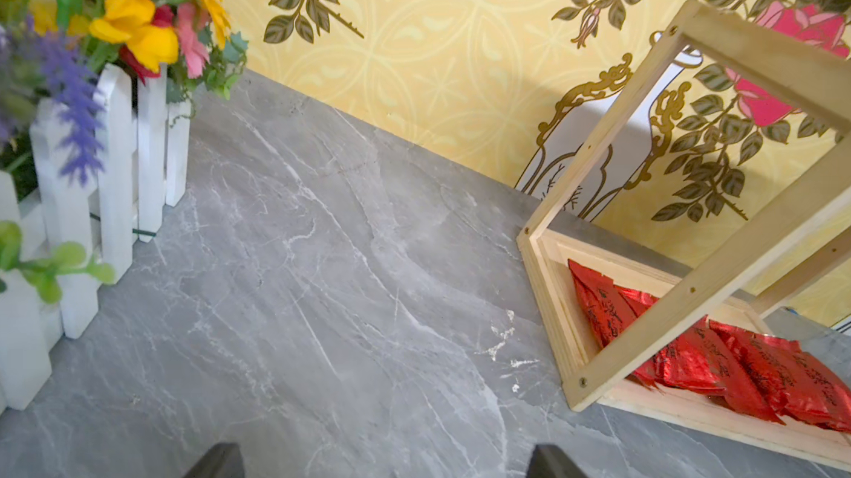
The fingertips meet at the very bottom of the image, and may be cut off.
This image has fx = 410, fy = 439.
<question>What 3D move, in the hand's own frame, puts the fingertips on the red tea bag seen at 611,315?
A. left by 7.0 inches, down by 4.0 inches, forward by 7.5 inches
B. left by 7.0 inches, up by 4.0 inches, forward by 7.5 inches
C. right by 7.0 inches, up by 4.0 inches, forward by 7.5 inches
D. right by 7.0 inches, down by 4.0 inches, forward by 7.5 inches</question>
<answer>D.</answer>
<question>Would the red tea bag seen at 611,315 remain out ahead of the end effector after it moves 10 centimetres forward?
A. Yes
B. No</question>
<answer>A.</answer>
